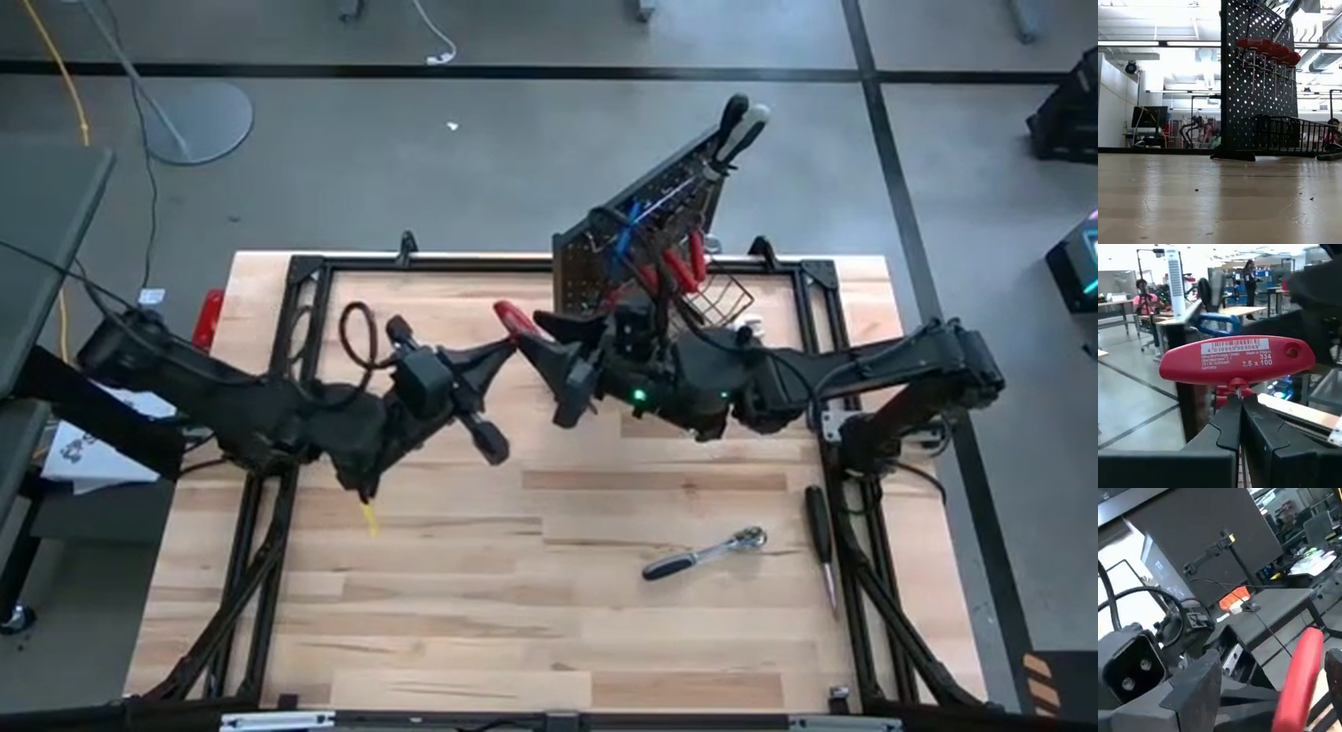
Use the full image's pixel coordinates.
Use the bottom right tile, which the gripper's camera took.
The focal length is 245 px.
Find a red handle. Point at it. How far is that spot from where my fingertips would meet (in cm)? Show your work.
Where the fingertips would meet: pixel (1275, 658), depth ≈ 10.9 cm
Red handle: pixel (1302, 678), depth ≈ 10.8 cm
Ahead = object depth − fingertip depth = 10.8 − 10.9 = -0.1 cm
Right of the fingertips ≈ 1.2 cm
Down from the fingertips ≈ 0.9 cm
Straight-line distance = √(ahead² + right² + down²) = √((-0.1)² + 1.2² + 0.9²) = 1.5 cm
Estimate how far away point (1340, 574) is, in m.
3.486
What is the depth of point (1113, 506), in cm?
246.1
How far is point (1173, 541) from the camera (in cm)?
285.1
